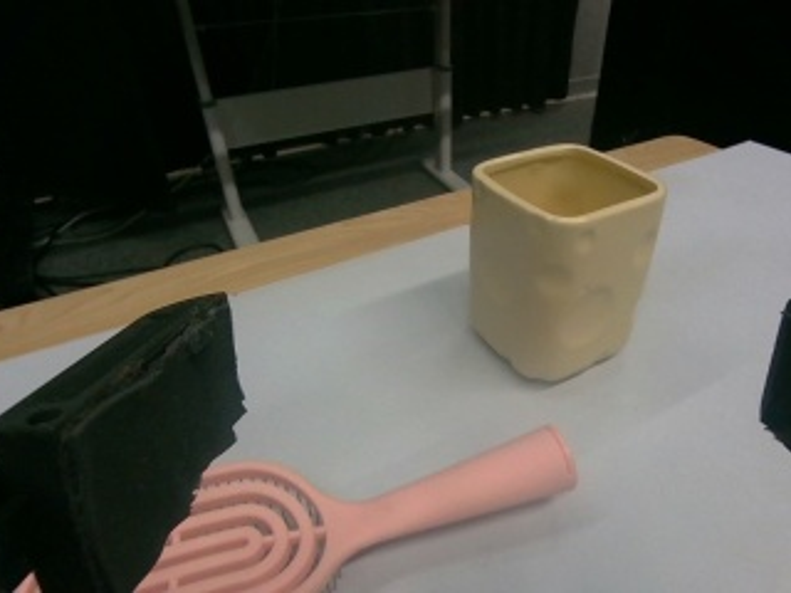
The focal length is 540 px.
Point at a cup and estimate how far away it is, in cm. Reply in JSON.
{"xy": [567, 265], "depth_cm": 26.0}
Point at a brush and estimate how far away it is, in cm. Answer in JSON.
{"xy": [421, 502], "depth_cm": 22.5}
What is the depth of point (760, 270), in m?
0.41
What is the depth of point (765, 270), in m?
0.41
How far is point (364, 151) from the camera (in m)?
2.21
